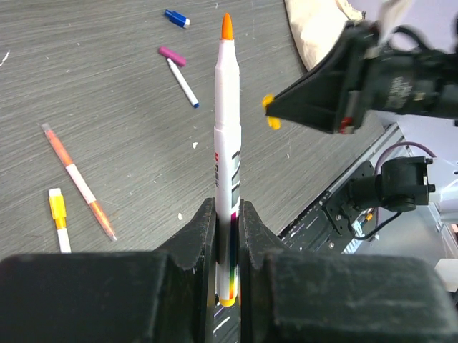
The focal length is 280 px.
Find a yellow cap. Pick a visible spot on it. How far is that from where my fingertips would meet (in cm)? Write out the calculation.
Where the fingertips would meet: at (225, 204), depth ≈ 14.9 cm
Yellow cap: at (56, 198), depth ≈ 29.5 cm
Ahead = object depth − fingertip depth = 29.5 − 14.9 = 14.6 cm
Right of the fingertips ≈ -18.1 cm
Down from the fingertips ≈ 1.0 cm
Straight-line distance = √(ahead² + right² + down²) = √(14.6² + (-18.1)² + 1.0²) = 23.3 cm
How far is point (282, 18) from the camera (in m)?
0.59
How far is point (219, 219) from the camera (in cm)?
11.7
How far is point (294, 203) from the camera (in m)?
0.49
